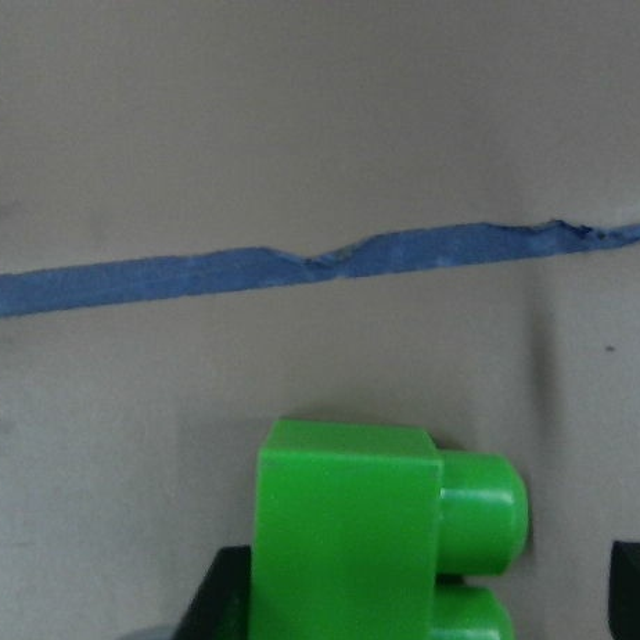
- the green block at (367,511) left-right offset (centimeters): left: 1.5
